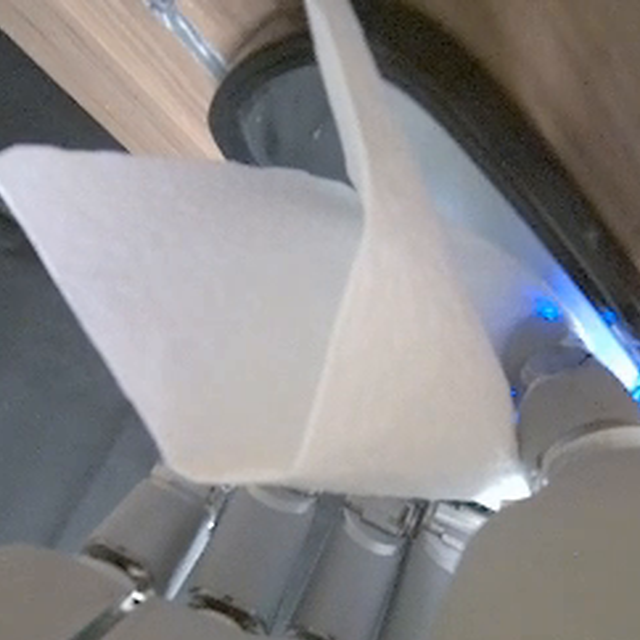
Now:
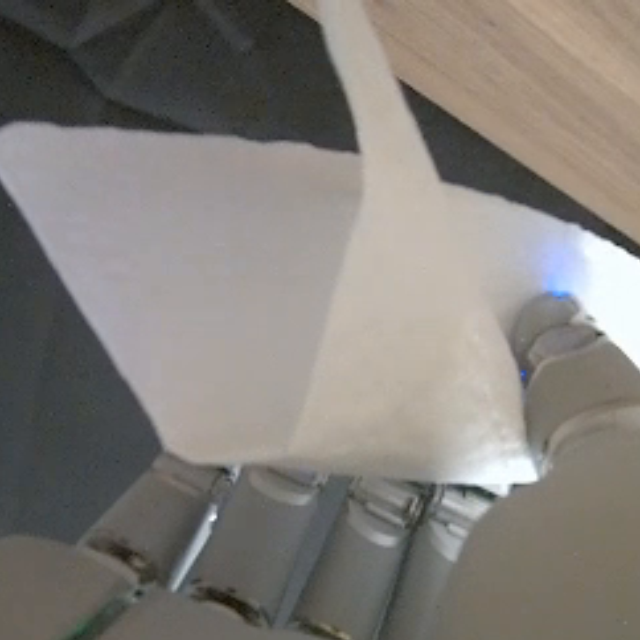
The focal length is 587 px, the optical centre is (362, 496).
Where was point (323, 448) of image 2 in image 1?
moved
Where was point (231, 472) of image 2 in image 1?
moved
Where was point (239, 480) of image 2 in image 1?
moved
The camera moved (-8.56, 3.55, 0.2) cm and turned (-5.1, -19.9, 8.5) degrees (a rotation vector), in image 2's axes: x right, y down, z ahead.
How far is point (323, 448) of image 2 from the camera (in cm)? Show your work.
In image 1: it moved, so can't triangulate
Depth by eye ≈ 10.8 cm
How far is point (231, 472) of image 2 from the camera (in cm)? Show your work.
In image 1: it moved, so can't triangulate
Depth by eye ≈ 10.9 cm
